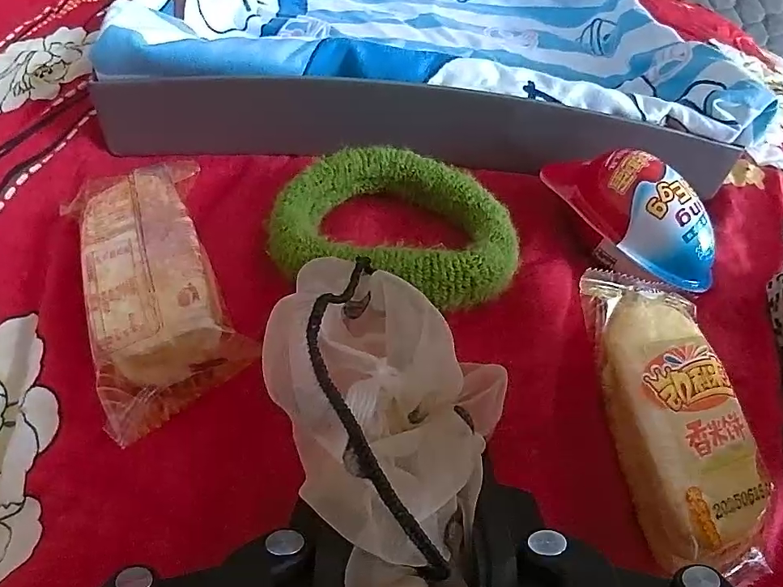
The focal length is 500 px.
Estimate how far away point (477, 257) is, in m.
0.155
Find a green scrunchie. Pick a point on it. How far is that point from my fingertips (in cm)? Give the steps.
Where the fingertips would meet: at (421, 447), depth ≈ 13.1 cm
Green scrunchie: at (471, 275), depth ≈ 15.3 cm
Ahead = object depth − fingertip depth = 15.3 − 13.1 = 2.2 cm
Right of the fingertips ≈ 1.5 cm
Down from the fingertips ≈ -4.8 cm
Total distance = √(ahead² + right² + down²) = √(2.2² + 1.5² + (-4.8)²) = 5.5 cm
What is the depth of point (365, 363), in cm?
9.5
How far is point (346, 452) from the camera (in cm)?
8.5
